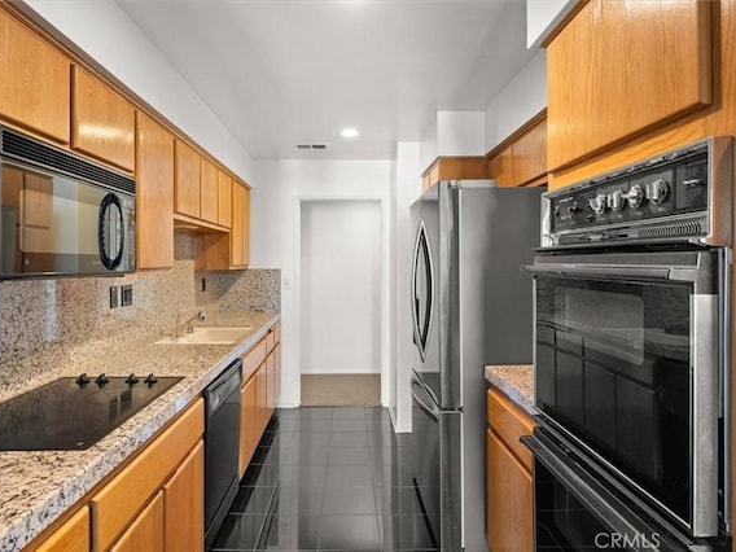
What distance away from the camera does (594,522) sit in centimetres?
123

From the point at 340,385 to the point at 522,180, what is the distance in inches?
141

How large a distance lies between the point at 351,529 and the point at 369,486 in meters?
0.49

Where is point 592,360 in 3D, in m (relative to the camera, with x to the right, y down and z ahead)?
(0.57, 0.21, 1.25)

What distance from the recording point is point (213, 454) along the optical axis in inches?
87.4

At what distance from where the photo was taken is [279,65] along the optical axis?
7.97ft

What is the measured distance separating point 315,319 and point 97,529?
16.1 feet

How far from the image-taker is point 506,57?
239 cm

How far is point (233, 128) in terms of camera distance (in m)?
3.58

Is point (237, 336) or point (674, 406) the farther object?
point (237, 336)

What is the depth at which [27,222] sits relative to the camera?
127 cm

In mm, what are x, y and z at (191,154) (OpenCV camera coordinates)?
(-1027, -703, 2797)

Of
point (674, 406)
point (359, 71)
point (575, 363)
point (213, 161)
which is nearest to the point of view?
point (674, 406)

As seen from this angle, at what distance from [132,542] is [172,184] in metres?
1.72

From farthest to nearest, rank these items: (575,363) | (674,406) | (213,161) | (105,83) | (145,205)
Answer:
1. (213,161)
2. (145,205)
3. (105,83)
4. (575,363)
5. (674,406)

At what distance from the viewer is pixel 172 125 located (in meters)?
2.41

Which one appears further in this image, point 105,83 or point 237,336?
point 237,336

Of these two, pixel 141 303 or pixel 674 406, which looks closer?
pixel 674 406

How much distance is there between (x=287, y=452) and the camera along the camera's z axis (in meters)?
3.54

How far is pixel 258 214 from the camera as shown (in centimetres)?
467

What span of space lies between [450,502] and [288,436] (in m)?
1.96

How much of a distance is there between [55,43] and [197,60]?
92 centimetres

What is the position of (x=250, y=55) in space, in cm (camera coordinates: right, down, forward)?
(-56, -105, 230)
